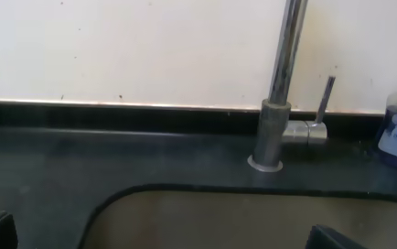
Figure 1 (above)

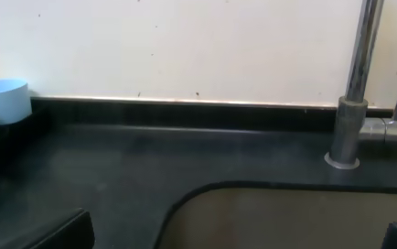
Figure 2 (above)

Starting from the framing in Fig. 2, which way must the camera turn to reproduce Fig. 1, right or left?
Right

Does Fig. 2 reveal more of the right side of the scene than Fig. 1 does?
No

